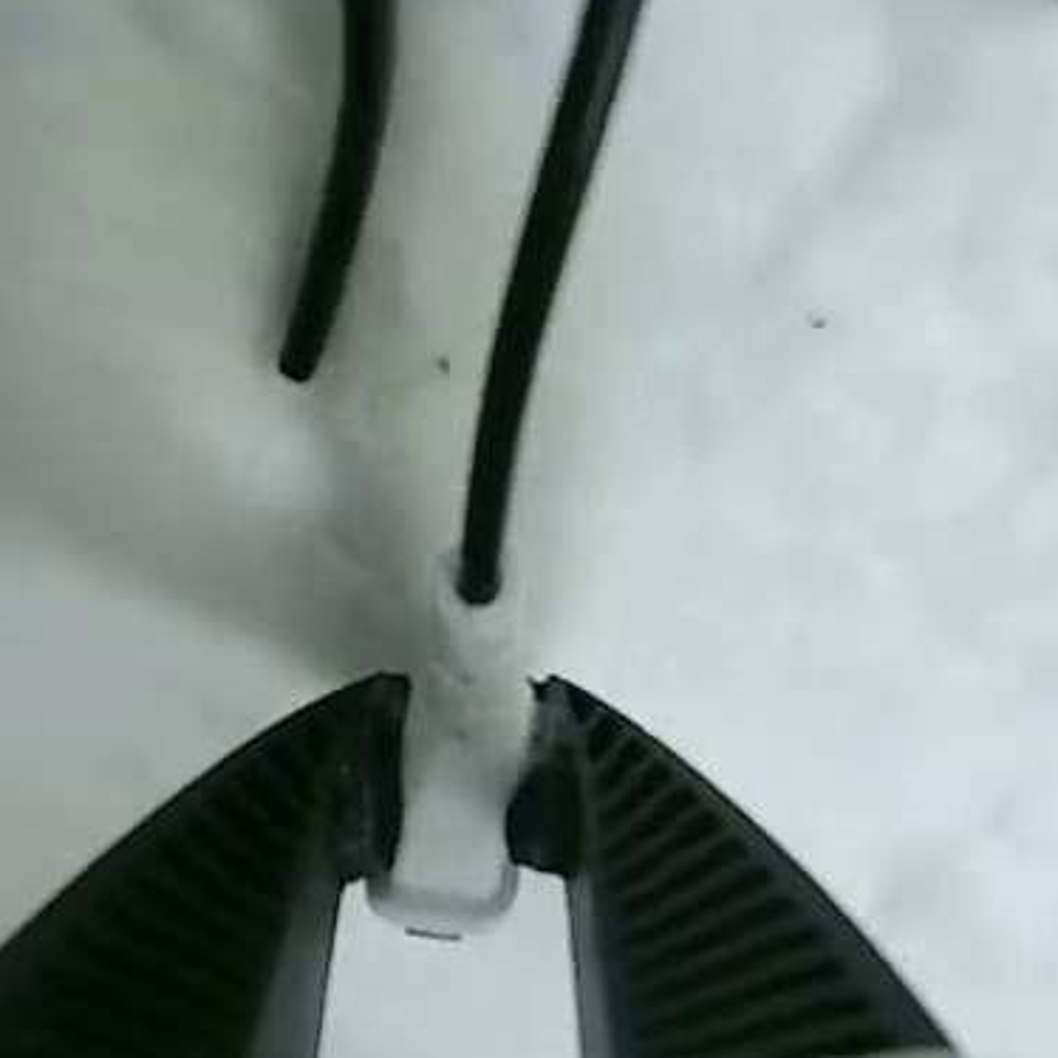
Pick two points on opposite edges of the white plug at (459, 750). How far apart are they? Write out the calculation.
True size ≈ 1.2 cm
Edges: (403, 739), (525, 764)
Apparent size = √((525 − 403)² + (764 − 739)²) = 125 px
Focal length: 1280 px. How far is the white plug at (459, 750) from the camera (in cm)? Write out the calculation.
Distance from the camera = focal length × true size ÷ apparent size = 1280 × 1.2 ÷ 125 = 12.3 cm
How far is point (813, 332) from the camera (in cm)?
10.3
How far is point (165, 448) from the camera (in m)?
0.11
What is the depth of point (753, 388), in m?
0.11
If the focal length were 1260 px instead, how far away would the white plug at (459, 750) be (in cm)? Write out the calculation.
Distance from the camera = focal length × true size ÷ apparent size = 1260 × 1.2 ÷ 125 = 12.1 cm
